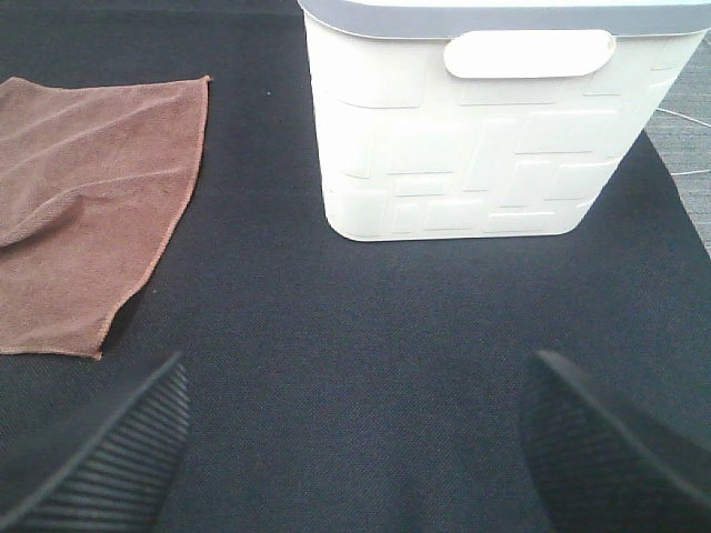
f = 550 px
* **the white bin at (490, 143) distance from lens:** 367 mm
